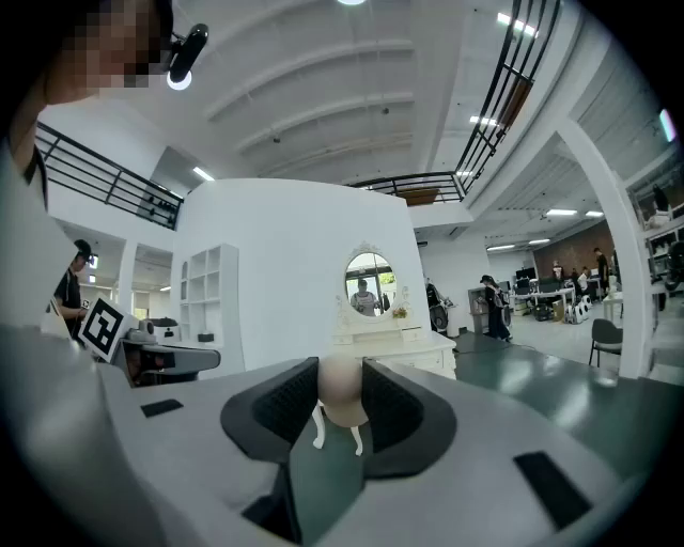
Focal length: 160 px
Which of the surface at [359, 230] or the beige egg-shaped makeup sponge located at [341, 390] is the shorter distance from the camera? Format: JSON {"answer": "beige egg-shaped makeup sponge located at [341, 390]"}
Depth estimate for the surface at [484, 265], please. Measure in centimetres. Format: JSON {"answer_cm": 366.2}
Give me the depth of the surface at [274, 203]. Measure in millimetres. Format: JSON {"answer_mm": 1746}
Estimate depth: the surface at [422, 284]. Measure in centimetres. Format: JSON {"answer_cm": 132.1}
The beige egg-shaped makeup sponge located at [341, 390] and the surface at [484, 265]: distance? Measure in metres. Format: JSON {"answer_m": 5.330}
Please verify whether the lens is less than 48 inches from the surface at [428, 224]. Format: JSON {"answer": false}
